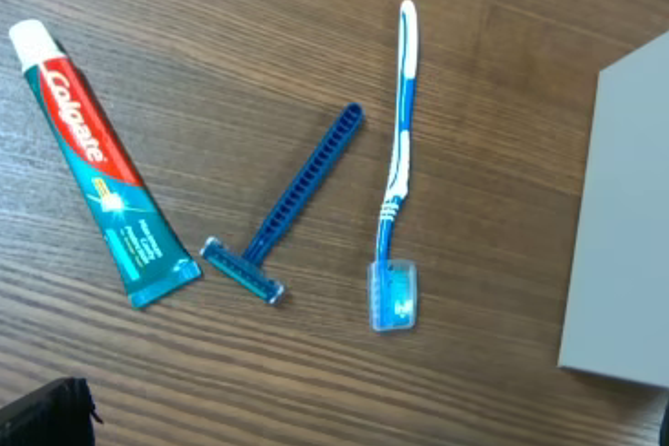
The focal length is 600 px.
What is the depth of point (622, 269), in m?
0.303
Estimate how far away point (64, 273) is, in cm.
28.1
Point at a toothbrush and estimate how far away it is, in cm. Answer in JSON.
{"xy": [390, 273], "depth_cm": 31.4}
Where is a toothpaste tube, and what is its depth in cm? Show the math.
Location: (154, 262)
Opposite edges: (20, 21), (168, 291)
Apparent size = √((168 − 20)² + (291 − 21)²) = 308 px
Real size ≈ 14.6 cm
Distance from the camera = focal length × real size / apparent size = 600 × 14.6 / 308 = 28.4 cm
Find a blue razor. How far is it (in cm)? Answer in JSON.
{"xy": [236, 264], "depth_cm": 29.4}
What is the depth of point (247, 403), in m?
0.292
